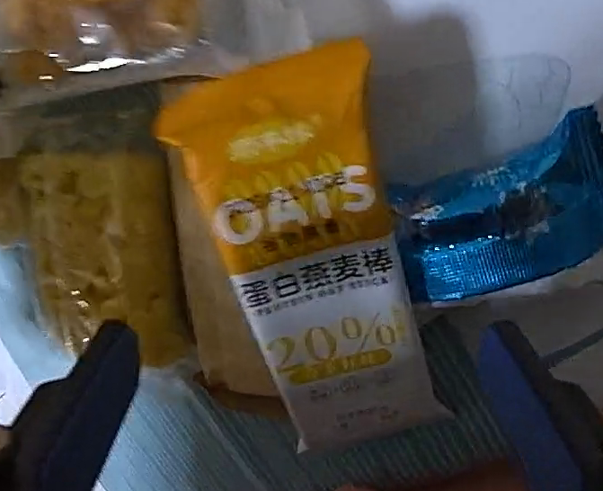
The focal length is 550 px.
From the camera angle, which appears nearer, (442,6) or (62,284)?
(442,6)

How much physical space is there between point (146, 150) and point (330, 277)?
8.2cm

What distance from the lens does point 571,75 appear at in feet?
0.46

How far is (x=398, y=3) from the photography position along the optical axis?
15.0cm

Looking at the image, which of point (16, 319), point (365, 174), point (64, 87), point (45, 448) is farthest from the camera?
point (16, 319)

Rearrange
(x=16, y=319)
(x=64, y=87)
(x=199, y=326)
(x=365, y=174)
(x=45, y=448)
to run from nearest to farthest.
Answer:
(x=45, y=448) → (x=365, y=174) → (x=64, y=87) → (x=199, y=326) → (x=16, y=319)

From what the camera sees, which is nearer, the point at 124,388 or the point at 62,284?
the point at 124,388

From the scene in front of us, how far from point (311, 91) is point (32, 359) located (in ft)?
0.78

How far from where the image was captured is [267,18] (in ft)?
0.55

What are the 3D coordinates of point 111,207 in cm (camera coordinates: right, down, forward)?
(-6.7, -1.2, 18.7)

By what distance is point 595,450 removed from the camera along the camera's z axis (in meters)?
0.07

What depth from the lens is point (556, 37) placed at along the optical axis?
5.39 inches

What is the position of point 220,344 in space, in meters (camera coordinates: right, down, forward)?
(-0.028, 0.035, 0.191)

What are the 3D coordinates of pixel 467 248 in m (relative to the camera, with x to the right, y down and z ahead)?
(0.044, 0.001, 0.142)

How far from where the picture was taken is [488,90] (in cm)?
15.0

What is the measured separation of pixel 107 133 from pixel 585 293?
0.560 feet

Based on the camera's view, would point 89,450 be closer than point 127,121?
Yes

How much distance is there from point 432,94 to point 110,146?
0.363 feet

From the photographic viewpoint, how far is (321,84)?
0.433 ft

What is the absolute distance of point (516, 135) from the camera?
0.496 ft

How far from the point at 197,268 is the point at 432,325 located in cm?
8.2

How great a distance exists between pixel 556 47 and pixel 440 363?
0.364 feet

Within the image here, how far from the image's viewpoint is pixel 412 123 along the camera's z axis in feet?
0.53
